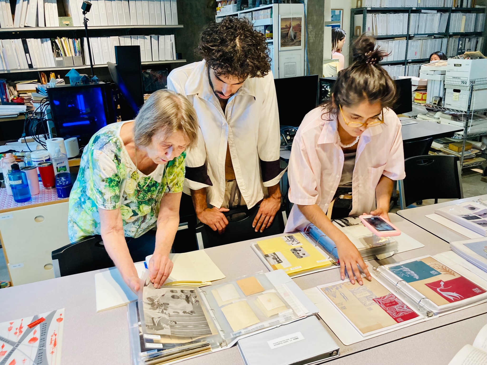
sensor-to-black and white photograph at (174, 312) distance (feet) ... 5.1
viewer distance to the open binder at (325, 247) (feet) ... 6.3
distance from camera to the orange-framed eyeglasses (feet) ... 6.2
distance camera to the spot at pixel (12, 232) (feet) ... 8.3
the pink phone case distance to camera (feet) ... 5.9
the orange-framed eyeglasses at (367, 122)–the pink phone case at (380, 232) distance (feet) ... 1.3
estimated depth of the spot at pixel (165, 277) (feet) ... 5.6
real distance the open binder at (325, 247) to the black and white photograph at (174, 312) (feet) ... 2.1
